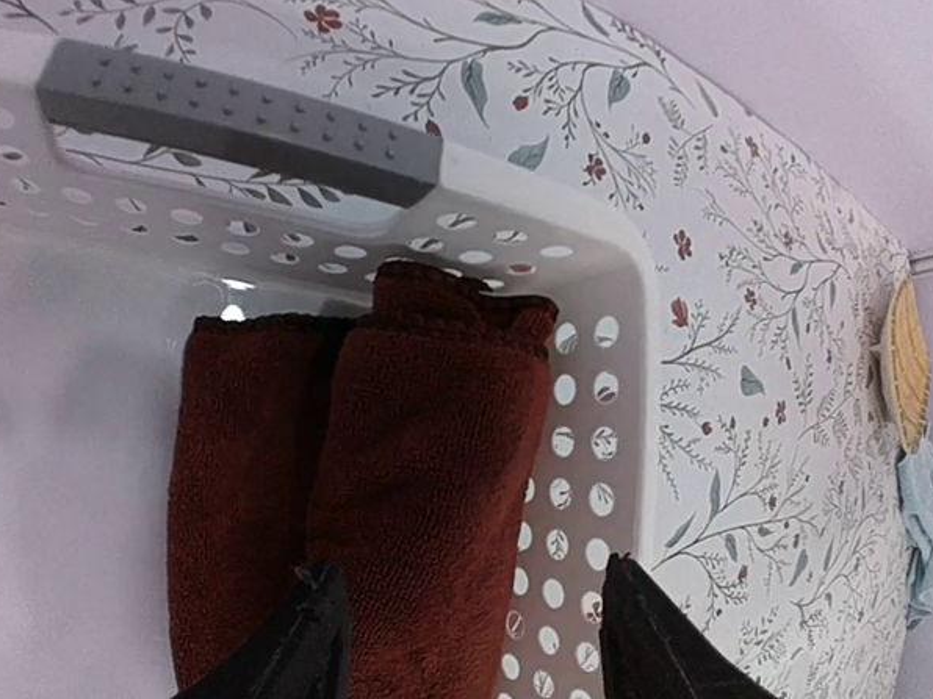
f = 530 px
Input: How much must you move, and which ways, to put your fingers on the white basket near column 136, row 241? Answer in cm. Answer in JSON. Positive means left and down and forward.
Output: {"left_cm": 9.8, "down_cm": -5.0, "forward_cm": 6.6}
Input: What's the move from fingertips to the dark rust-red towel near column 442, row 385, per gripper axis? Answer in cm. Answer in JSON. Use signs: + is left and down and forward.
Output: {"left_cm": 0.8, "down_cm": -2.0, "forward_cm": 4.1}
